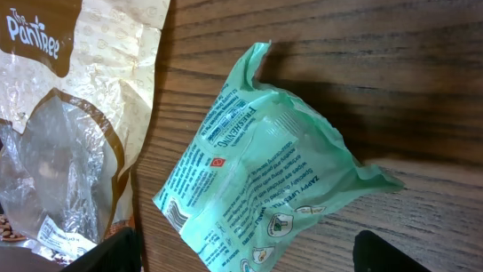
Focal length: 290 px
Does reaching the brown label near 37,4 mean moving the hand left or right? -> left
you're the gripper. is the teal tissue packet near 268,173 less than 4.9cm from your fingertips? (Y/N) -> Y
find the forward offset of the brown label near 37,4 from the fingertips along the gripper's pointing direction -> around 9.4cm
